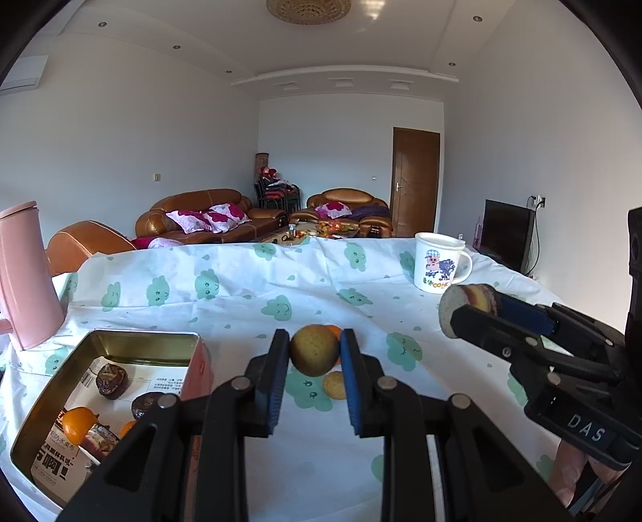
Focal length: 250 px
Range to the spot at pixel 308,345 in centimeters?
11.0 centimeters
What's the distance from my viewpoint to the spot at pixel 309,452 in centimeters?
14.9 centimeters
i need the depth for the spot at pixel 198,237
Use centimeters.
208.0 centimeters
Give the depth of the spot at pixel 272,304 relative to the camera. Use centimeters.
37.0 centimeters
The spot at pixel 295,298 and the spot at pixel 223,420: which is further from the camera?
the spot at pixel 295,298
